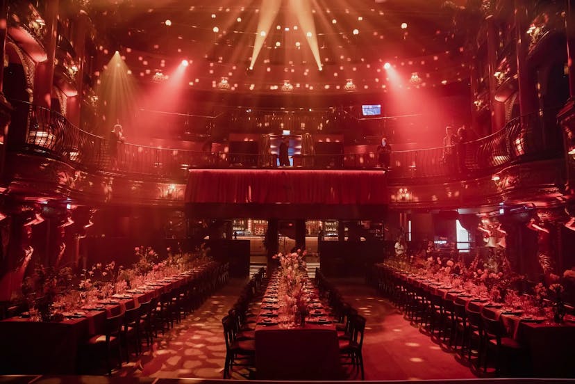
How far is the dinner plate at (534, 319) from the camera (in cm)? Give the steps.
Opposite edges: (520, 318), (545, 320)
True size ~ 32.7 cm
Size in pixels = sqrt((545 - 520)**2 + (320 - 318)**2) = 25 px
Focal length ~ 400 px
Distance from the camera = focal length * true size / size in pixels = 400 * 32.7 / 25 = 523.2 cm
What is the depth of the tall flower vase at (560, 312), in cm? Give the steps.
Opposite edges: (558, 300), (560, 323)
True size ~ 28.3 cm
Size in pixels = sqrt((560 - 558)**2 + (323 - 300)**2) = 23 px
Distance from the camera = focal length * true size / size in pixels = 400 * 28.3 / 23 = 492.2 cm
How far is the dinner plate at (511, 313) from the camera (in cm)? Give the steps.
Opposite edges: (501, 312), (522, 312)
True size ~ 31.2 cm
Size in pixels = 522 - 501 = 21 px
Distance from the camera = focal length * true size / size in pixels = 400 * 31.2 / 21 = 594.3 cm
